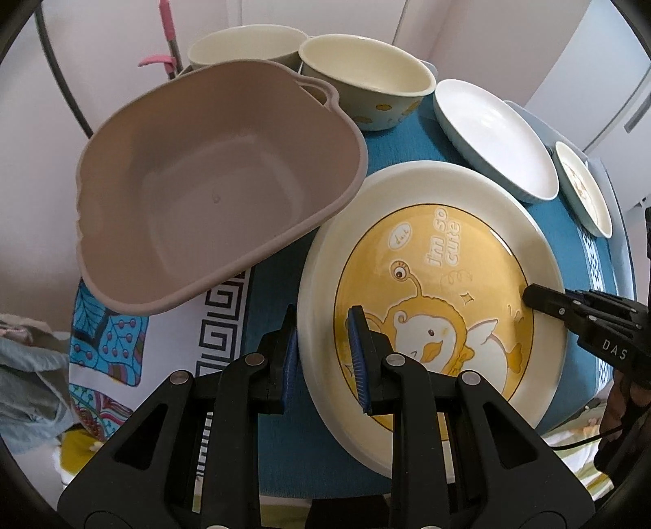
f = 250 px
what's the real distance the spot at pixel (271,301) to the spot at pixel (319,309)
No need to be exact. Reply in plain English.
distance from the spot at pixel (271,301) to the spot at pixel (319,309) is roughly 3 cm
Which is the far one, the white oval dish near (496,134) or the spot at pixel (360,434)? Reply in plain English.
In terms of distance to the camera, between the white oval dish near (496,134) and the spot at pixel (360,434) the larger belongs to the white oval dish near (496,134).
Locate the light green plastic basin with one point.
I don't see a light green plastic basin.
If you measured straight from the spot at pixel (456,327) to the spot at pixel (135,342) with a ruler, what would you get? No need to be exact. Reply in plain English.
The actual distance between the spot at pixel (456,327) and the spot at pixel (135,342) is close to 18 cm.
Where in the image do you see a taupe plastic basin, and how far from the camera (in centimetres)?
(212,191), 14 cm
